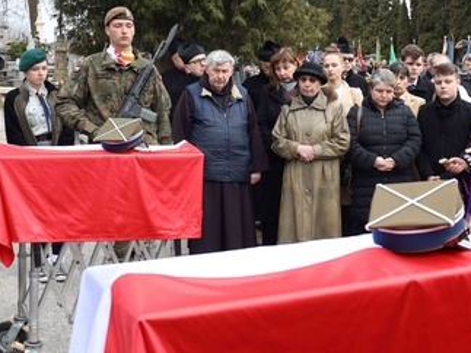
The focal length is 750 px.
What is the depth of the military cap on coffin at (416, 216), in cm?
248.6
